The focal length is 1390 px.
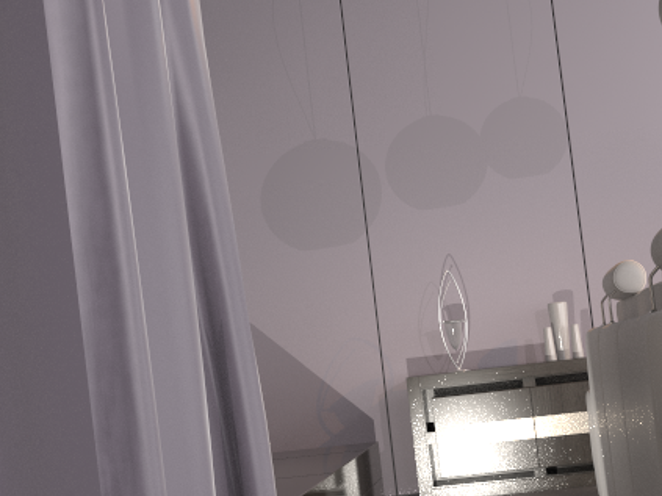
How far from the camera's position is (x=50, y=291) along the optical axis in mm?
863

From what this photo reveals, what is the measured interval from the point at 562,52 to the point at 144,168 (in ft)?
18.8

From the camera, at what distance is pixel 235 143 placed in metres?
6.75

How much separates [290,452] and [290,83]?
190 cm

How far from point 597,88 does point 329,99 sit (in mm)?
1271

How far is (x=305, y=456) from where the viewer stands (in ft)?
17.9

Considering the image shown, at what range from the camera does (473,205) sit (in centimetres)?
658

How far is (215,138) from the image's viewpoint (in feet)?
4.84

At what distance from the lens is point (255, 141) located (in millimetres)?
6736

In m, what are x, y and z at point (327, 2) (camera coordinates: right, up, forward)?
(-0.02, 1.19, 6.74)

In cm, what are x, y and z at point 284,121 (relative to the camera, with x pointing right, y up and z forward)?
(-23, 61, 673)

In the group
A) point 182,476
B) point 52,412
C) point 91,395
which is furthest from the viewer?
point 182,476

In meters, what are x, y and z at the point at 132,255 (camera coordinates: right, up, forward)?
(-0.14, -0.01, 0.96)

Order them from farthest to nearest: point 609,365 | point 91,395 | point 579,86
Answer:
point 579,86 > point 609,365 > point 91,395

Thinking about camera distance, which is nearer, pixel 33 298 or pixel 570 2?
pixel 33 298

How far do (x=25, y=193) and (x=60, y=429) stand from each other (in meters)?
0.15

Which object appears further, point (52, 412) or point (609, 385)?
point (609, 385)

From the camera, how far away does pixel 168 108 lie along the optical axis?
1.07 meters

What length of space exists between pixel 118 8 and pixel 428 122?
564 centimetres

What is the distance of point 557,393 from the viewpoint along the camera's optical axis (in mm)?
6046

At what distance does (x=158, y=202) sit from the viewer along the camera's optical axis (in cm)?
104

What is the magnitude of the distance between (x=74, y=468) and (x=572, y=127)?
5878mm

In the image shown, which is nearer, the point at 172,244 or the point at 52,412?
the point at 52,412
